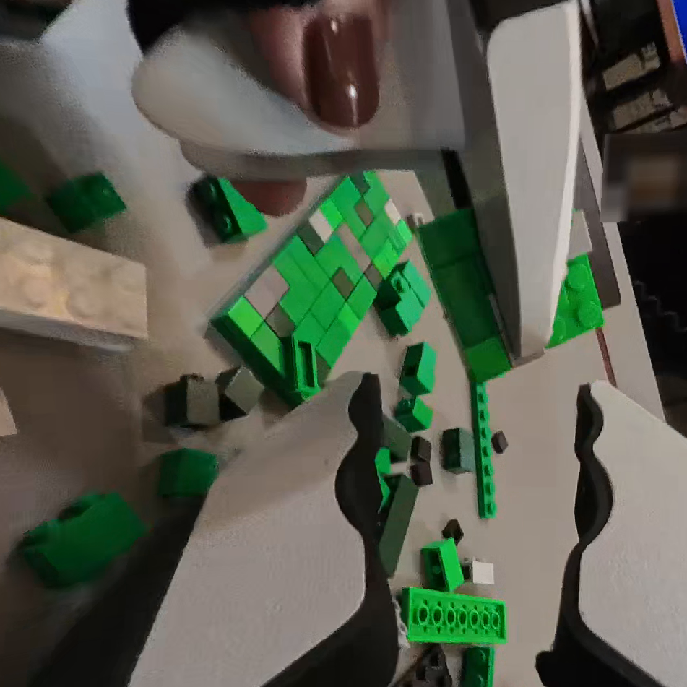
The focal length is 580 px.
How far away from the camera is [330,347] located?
17.7cm

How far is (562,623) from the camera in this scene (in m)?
0.066

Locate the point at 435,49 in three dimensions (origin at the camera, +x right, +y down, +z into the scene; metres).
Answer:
(0.015, -0.041, 0.090)

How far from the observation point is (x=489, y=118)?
8.6 cm

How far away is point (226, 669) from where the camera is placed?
0.066 metres

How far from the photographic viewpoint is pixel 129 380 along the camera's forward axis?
0.137 metres

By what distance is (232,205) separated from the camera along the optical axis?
0.535ft

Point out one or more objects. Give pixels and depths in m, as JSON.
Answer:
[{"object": "large white brick", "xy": [32, 274], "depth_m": 0.120}]

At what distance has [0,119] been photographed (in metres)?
0.137

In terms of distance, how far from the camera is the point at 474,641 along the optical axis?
0.189m
